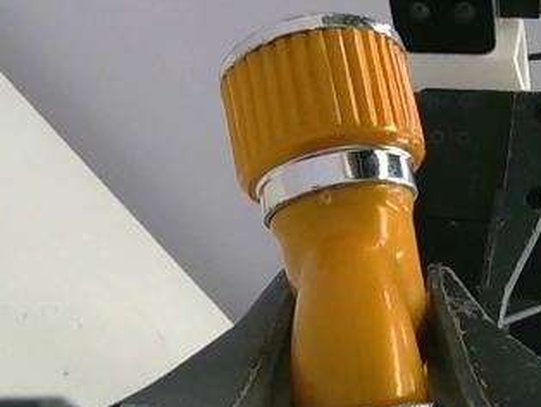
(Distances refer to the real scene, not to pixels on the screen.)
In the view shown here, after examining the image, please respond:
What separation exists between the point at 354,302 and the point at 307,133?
0.030 m

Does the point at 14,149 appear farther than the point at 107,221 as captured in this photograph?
No

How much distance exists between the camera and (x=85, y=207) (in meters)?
0.778

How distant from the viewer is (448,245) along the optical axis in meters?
0.251

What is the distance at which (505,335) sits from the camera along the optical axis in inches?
3.90

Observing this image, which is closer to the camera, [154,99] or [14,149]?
[14,149]

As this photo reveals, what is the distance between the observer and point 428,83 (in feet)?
0.897

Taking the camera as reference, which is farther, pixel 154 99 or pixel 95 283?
pixel 154 99

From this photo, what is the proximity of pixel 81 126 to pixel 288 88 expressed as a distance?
794 millimetres

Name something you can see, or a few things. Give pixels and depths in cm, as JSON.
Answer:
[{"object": "orange faucet", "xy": [338, 235], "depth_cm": 11.4}]

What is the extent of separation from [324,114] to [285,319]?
35mm

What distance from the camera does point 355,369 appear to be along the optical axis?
9.8cm

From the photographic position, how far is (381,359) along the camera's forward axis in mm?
99

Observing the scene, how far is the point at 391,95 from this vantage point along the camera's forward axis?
0.395 ft

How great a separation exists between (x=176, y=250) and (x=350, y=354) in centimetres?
81.1

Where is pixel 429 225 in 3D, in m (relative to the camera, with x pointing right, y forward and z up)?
(0.061, 0.255, -0.008)

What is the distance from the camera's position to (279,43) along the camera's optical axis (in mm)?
121

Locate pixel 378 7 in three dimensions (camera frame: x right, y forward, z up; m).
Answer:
(0.125, 0.772, 0.226)
